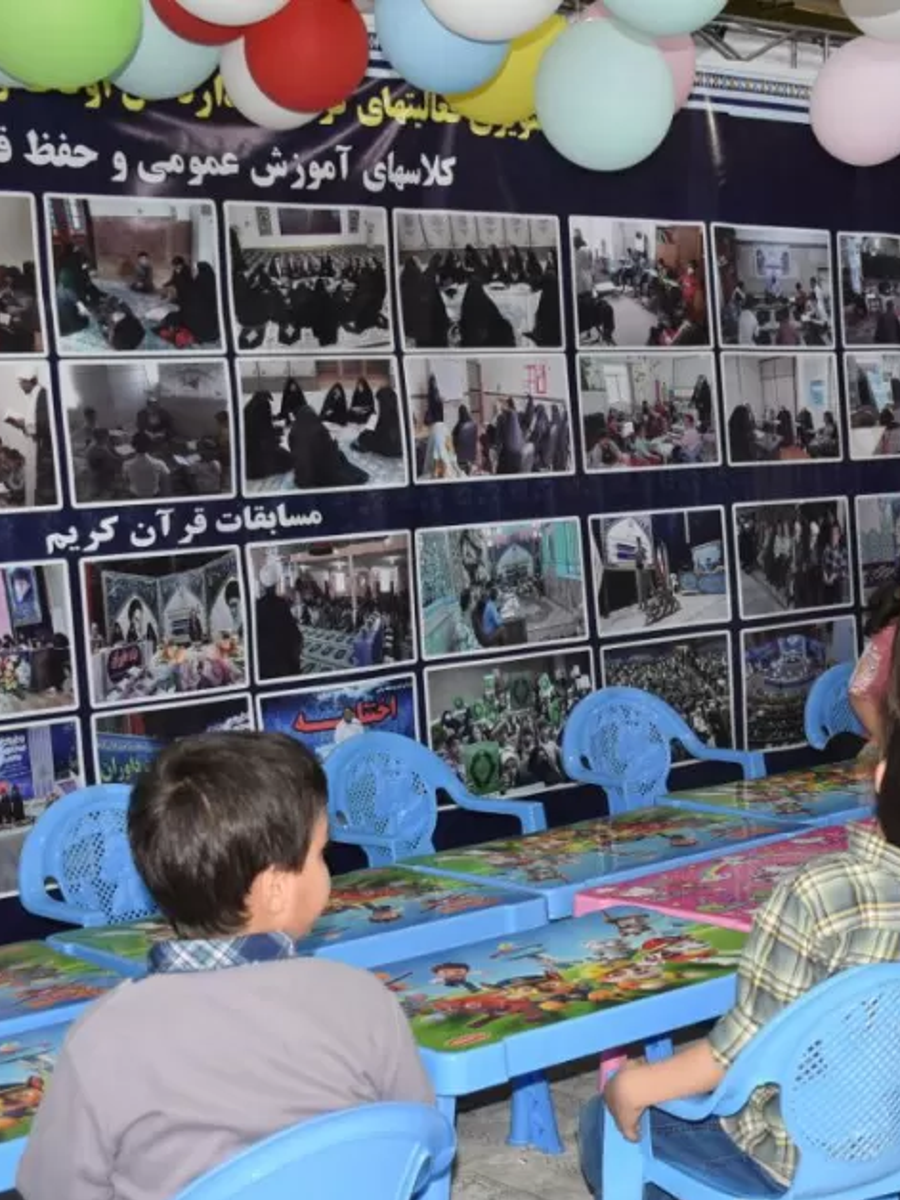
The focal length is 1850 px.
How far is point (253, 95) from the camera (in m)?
4.918
